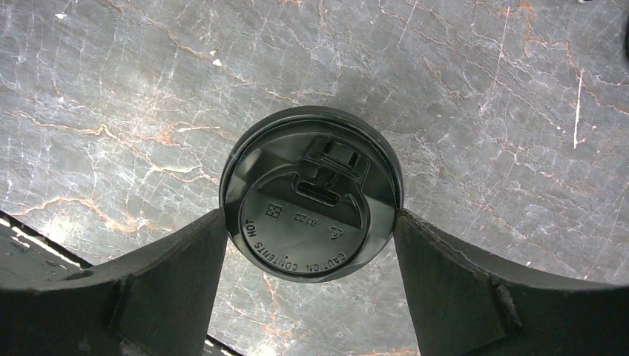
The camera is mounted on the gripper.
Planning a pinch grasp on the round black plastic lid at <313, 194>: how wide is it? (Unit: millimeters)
79

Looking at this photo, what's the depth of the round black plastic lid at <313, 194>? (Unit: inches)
5.5

